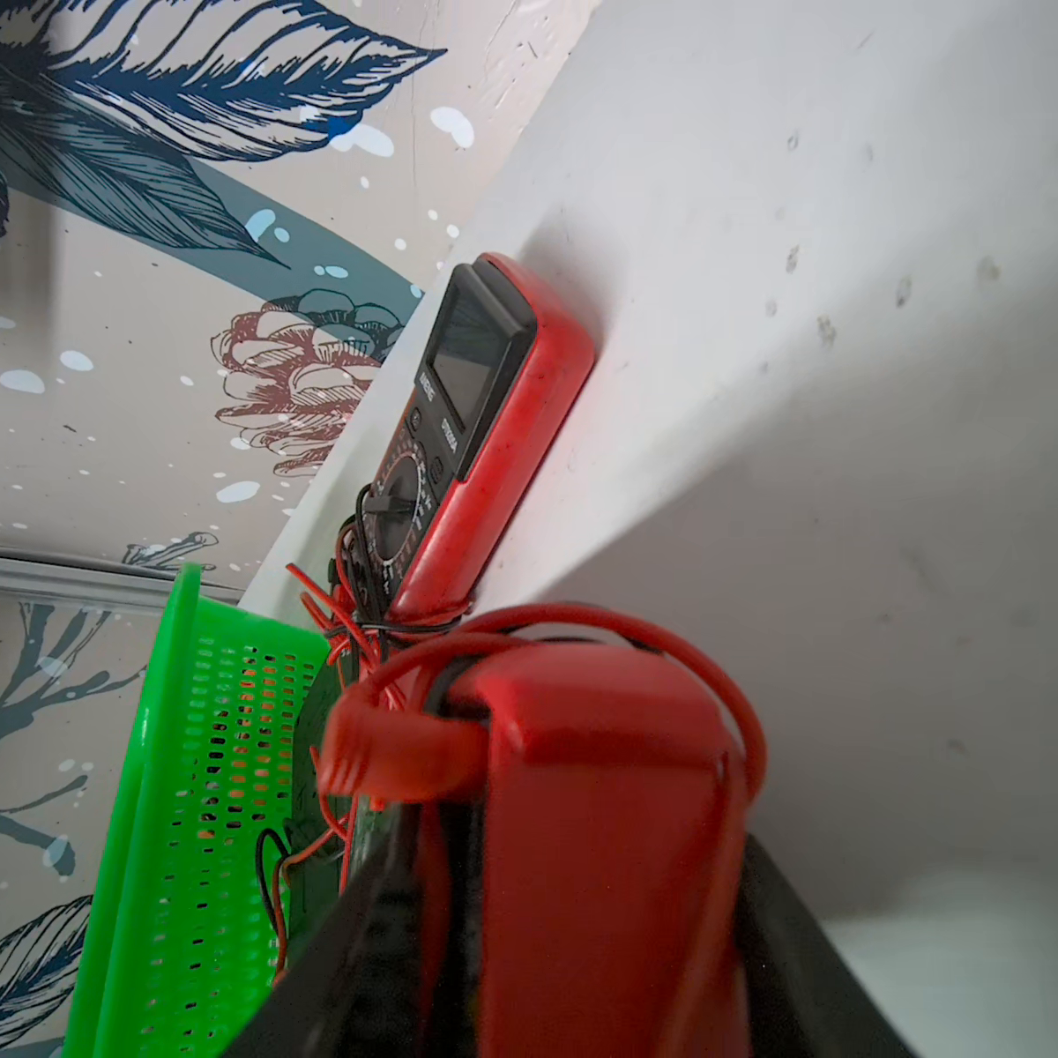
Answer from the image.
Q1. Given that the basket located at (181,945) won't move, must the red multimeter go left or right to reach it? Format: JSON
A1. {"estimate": "left"}

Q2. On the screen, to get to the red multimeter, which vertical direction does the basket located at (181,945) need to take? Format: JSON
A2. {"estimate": "up"}

